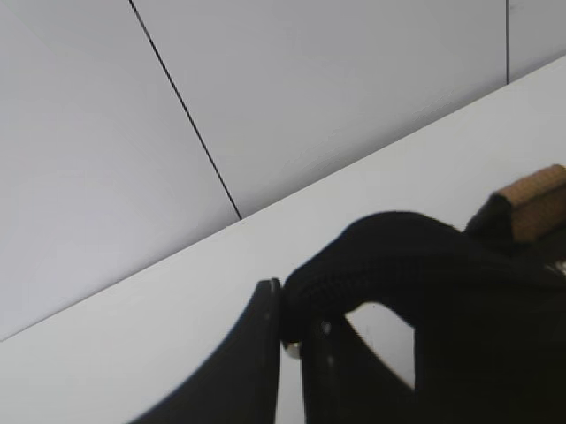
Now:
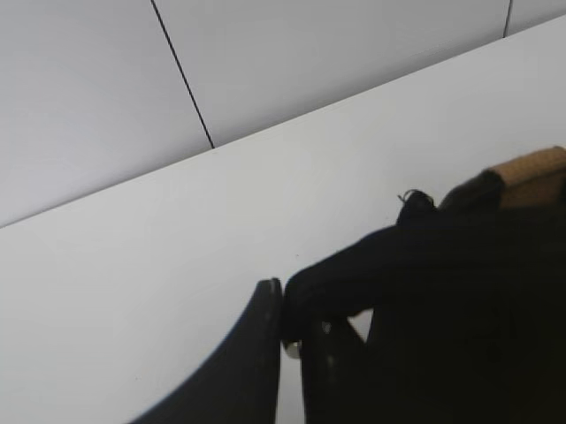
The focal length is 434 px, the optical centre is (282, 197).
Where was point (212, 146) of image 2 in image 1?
[240, 217]
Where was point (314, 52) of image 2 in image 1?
[326, 119]
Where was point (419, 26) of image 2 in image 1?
[422, 83]
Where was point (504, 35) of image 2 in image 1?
[507, 82]
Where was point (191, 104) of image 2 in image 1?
[217, 179]
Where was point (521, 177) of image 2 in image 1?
[525, 196]
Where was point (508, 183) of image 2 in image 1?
[514, 203]
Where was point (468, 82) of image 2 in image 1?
[478, 128]
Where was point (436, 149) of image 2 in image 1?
[457, 194]
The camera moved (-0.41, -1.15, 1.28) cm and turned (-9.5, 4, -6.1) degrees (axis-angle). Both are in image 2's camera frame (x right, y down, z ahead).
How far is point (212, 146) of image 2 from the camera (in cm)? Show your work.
Match in image 1: (240, 217)
Lens distortion: small
With the camera's turn undone = (240, 217) rotated by (9.5, -4, 6.1) degrees = (211, 138)
Parallax in y = 138 - 146 = -8 px, too small to triangulate
Depth ≈ 50.7 cm
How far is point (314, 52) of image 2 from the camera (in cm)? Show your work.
Match in image 1: (326, 119)
Lens distortion: small
With the camera's turn undone = (326, 119) rotated by (9.5, -4, 6.1) degrees = (309, 46)
Parallax in y = 46 - 52 = -6 px, too small to triangulate
Depth ≈ 47.5 cm
